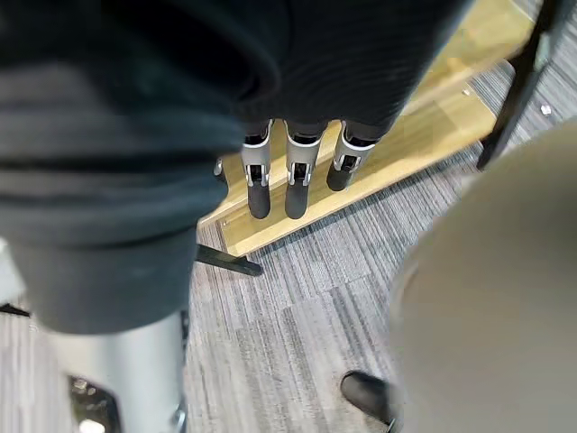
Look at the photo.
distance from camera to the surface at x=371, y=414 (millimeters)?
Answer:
482 mm
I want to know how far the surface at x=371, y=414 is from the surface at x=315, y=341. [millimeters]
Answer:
156 mm
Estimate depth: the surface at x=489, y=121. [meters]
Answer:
0.448 m
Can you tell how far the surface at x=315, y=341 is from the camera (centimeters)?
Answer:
57.0 cm
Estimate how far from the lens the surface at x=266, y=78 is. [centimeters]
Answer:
5.2 cm
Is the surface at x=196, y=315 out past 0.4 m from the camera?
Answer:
yes
